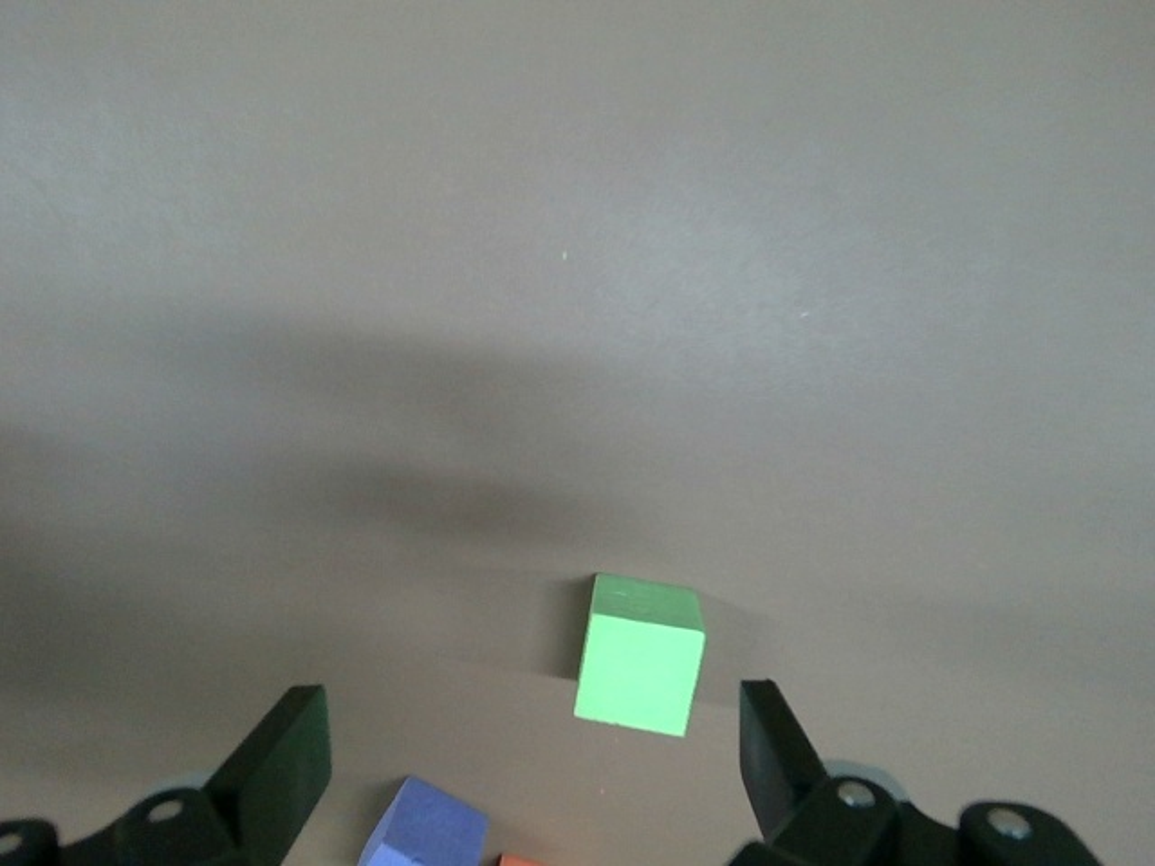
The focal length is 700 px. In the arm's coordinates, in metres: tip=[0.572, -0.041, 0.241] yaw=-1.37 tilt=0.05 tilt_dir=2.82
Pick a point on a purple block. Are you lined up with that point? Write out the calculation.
Purple block: at (426, 829)
Going straight down, the gripper lands at: (568, 475)
Gap right in the picture: about -0.085 m
Gap up in the picture: about -0.203 m
Picture right, in the arm's axes = (cos(yaw), sin(yaw)) = (cos(-1.37), sin(-1.37)) = (0.199, -0.980)
Picture up, in the arm's axes = (-sin(yaw), cos(yaw)) = (0.980, 0.199)
Move = gap right * picture right + gap up * picture up = -0.085 * (0.199, -0.980) + (-0.203) * (0.980, 0.199) = (-0.216, 0.043) m
Target = tip + move = (0.572, -0.041) + (-0.216, 0.043) = (0.356, 0.002) m
Distance to move = sqrt((-0.216)^2 + 0.043^2) = 0.220 m
Lined up (within 0.02 m)? 0.220 >= 0.02, so no
